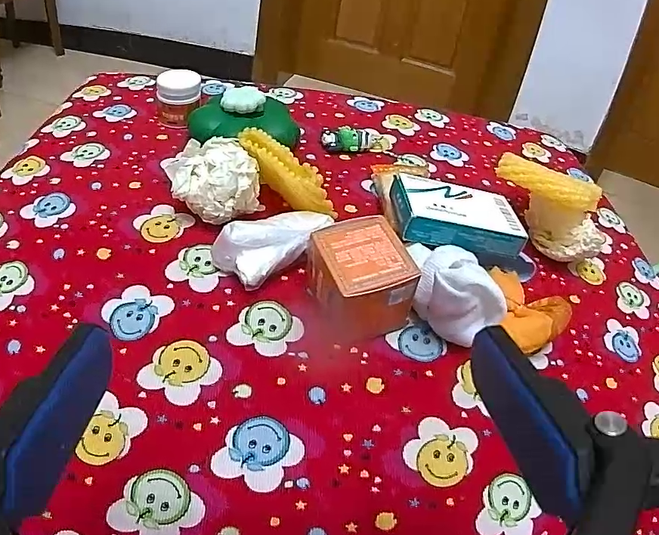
camera range to the white cloth wad at 456,292 = 22.7 centimeters
estimated 3D distance, the crumpled white paper ball at 215,183 to the point at 385,166 = 15.2 centimeters
range to the white-capped jar at 177,96 = 36.4 centimeters
lens-to-teal-and-white box at 456,213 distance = 28.6 centimeters
the orange carton at 361,277 distance from lens = 23.1 centimeters
Euclidean the orange carton at 361,277–the white plastic bag at 263,245 = 6.4 centimeters
the white plastic bag at 263,245-the point at 88,524 closer to camera = The point at 88,524
